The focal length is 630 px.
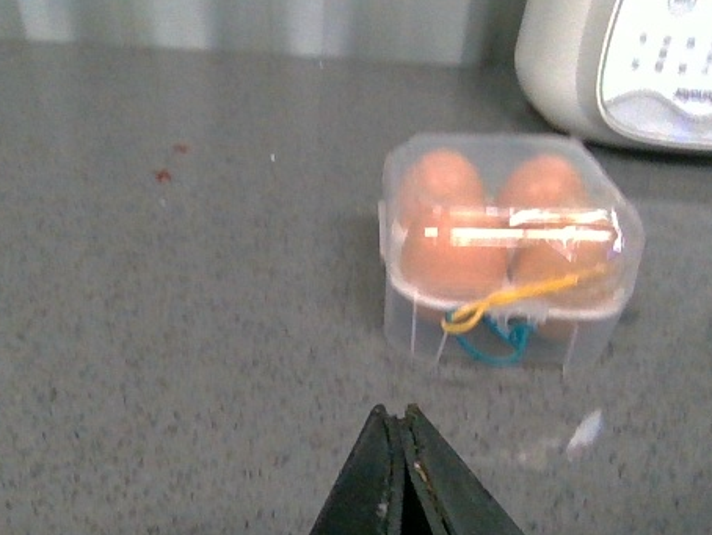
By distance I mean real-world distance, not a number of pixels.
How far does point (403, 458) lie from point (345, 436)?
141 millimetres

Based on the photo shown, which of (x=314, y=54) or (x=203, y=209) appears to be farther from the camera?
(x=314, y=54)

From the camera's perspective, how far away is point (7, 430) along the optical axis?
210 mm

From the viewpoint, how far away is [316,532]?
6.9 centimetres

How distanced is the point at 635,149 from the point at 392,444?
1.584 feet

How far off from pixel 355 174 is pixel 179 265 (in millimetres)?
155

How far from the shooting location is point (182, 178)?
0.398 m

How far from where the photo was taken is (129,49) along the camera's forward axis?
68.9 cm

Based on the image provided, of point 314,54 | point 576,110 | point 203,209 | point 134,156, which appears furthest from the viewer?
point 314,54

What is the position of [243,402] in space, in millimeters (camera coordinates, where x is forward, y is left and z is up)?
(230, 42, -50)

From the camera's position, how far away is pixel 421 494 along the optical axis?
0.077 meters

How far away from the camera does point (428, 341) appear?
0.837ft

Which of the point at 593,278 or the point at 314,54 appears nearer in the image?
the point at 593,278

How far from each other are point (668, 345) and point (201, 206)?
0.838 ft

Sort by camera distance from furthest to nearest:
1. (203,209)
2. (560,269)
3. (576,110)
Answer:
(576,110), (203,209), (560,269)

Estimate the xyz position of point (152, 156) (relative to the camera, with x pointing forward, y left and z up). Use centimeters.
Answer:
(42.5, 13.9, 7.6)

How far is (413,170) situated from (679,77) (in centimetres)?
25.6

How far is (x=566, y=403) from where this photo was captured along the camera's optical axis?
24.5cm

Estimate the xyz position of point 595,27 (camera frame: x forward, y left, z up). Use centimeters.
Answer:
(44.0, -16.3, 16.3)

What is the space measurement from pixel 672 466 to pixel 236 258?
8.35 inches

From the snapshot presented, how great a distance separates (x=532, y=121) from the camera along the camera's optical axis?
55.0 centimetres

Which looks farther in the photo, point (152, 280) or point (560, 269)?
point (152, 280)

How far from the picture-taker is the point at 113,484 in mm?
196
